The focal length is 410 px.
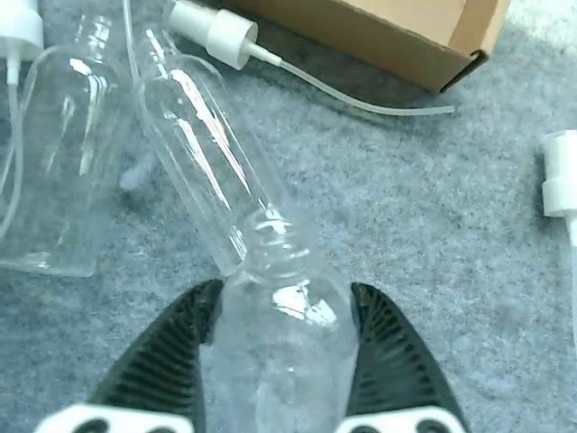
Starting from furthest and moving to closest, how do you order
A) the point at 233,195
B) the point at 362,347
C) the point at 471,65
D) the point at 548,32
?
the point at 548,32, the point at 471,65, the point at 233,195, the point at 362,347

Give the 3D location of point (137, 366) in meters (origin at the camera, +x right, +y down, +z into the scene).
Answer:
(-0.034, 0.032, 0.086)

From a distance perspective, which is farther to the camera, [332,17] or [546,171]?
[546,171]

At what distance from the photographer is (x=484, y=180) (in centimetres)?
21.3

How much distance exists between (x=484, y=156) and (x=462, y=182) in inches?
0.76

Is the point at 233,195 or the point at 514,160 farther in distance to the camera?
the point at 514,160

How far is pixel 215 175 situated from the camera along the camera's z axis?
0.547 ft

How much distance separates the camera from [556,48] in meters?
0.23

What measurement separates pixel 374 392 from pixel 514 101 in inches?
7.70

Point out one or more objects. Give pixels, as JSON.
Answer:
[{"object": "clear bottle", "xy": [281, 338]}]

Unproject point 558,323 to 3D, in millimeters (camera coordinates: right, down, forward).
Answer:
(133, 54, 208)

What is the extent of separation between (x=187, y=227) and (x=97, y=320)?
58 mm

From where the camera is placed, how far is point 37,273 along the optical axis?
18.6 centimetres

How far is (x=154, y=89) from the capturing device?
177mm

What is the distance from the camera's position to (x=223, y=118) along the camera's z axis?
0.17 m

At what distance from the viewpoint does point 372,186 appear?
0.21m

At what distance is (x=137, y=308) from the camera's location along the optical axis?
0.618ft

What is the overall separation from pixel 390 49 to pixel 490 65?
0.07 m
